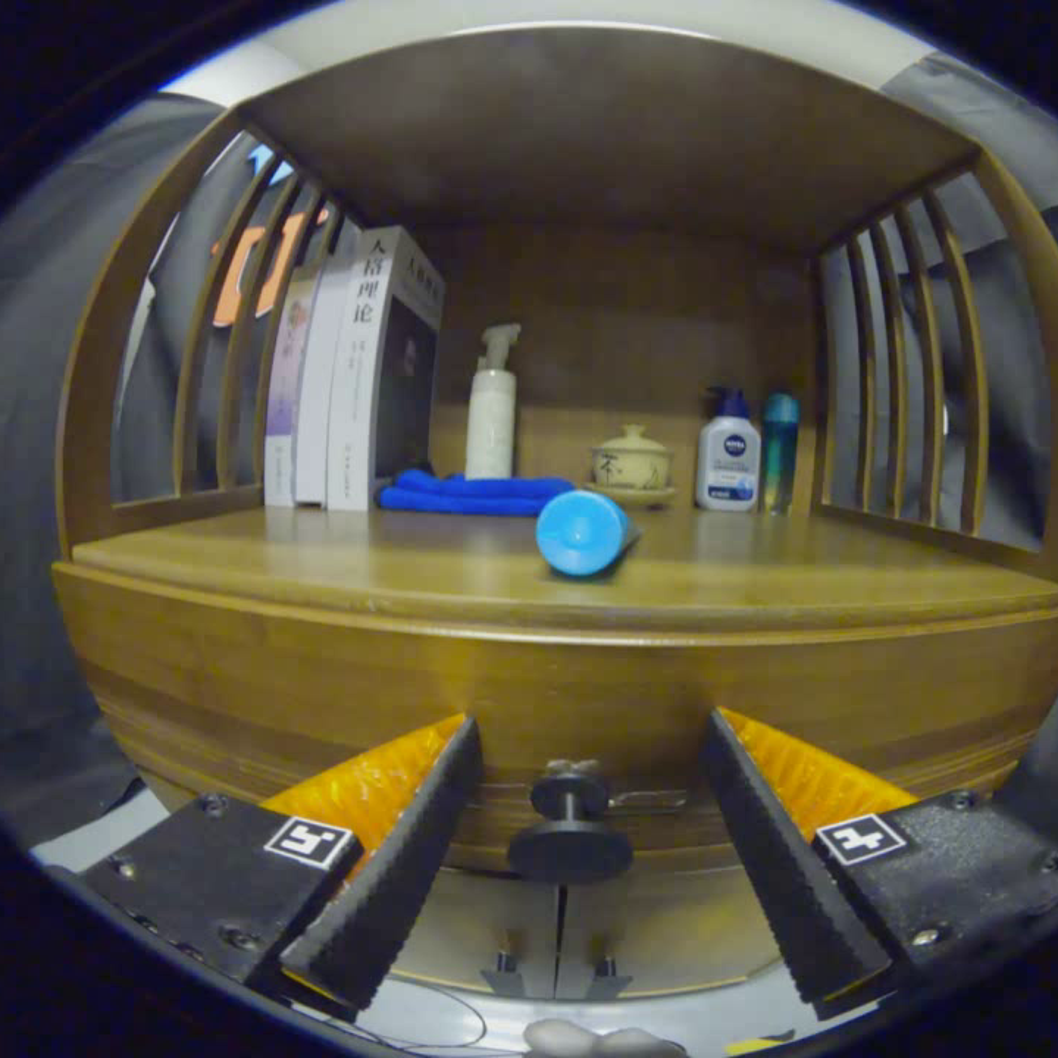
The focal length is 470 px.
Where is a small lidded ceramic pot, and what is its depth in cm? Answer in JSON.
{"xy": [632, 462], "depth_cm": 40.3}
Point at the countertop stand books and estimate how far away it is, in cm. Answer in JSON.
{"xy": [360, 382], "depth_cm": 30.1}
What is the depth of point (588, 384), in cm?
46.5
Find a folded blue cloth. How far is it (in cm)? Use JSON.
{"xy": [472, 492], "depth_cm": 34.0}
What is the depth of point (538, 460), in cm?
47.8
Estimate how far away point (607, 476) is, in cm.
41.5
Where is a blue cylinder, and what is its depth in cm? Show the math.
Location: (582, 532)
Endpoints: (544, 508), (619, 562)
Size in pixels = sqrt((619 - 544)^2 + (562 - 508)^2) = 92 px
True size: about 3.4 cm
Distance = focal length * true size / size in pixels = 470 * 3.4 / 92 = 17.4 cm
